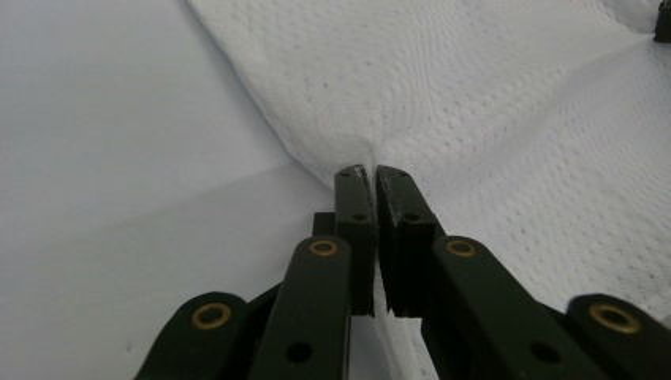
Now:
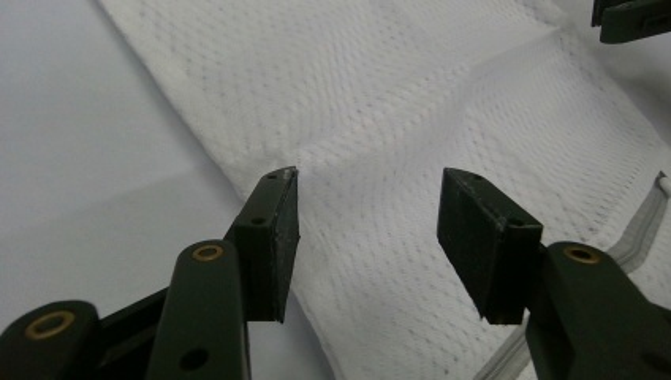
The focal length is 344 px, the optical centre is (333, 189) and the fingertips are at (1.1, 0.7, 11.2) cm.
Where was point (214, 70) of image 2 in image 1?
[295, 53]
